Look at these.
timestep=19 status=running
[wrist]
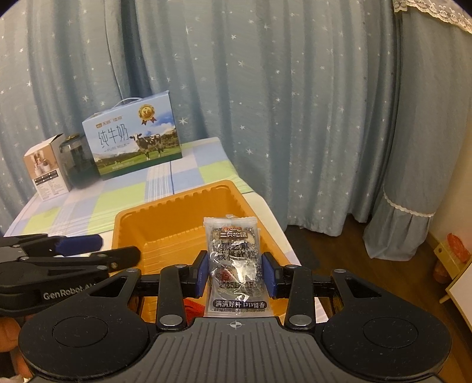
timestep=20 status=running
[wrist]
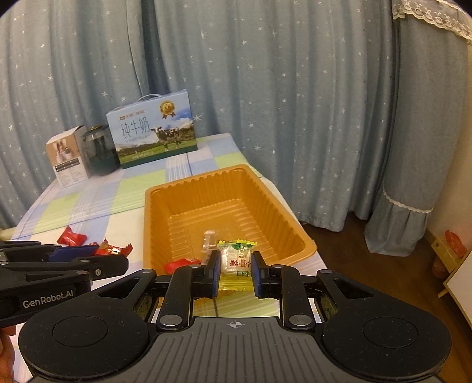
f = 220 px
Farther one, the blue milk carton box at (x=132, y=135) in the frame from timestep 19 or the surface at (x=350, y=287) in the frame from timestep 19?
the blue milk carton box at (x=132, y=135) in the frame from timestep 19
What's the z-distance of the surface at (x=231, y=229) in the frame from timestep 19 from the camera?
147mm
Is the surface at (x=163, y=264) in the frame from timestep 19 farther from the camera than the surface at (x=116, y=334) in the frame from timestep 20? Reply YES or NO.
YES
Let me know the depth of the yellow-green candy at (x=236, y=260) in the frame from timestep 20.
140mm
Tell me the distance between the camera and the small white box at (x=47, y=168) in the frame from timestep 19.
515mm
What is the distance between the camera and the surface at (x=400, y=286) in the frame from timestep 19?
944mm
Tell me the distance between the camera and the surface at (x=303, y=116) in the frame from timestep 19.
933mm
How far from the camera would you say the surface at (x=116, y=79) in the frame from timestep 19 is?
578mm
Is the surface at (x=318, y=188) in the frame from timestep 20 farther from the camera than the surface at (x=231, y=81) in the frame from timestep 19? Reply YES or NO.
YES
